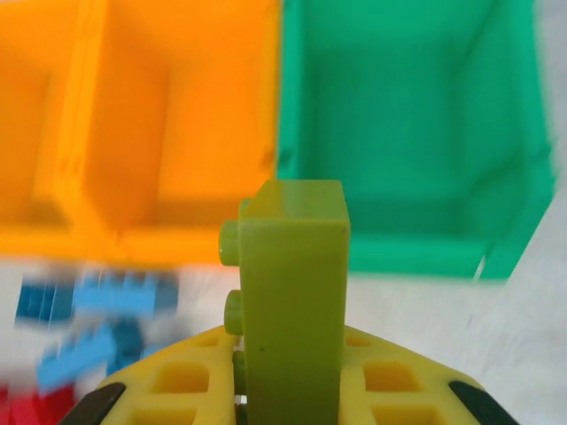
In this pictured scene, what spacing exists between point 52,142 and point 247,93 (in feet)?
0.581

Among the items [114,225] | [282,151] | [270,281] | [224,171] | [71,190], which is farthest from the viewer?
[224,171]

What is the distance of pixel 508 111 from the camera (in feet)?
0.556

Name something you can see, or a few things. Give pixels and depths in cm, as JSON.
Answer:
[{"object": "green plastic bin", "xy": [407, 133], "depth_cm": 23.7}, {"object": "lime plastic brick", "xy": [292, 292], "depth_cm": 5.8}]

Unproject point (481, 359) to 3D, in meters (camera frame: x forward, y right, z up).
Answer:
(0.209, 0.123, -0.088)

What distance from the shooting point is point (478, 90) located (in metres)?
0.200

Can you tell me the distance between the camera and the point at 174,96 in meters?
0.279

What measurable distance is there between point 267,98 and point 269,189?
0.391ft

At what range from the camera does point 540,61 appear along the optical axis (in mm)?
155

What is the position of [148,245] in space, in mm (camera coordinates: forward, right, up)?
(220, -83, -20)

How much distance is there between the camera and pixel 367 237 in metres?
0.191

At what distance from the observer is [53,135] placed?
299 millimetres

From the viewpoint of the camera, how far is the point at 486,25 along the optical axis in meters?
0.191

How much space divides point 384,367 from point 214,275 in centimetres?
19.7

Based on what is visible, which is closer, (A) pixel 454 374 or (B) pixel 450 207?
(A) pixel 454 374

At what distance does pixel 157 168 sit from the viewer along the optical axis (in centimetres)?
26.6

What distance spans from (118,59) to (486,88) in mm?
222

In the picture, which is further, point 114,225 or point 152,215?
point 152,215
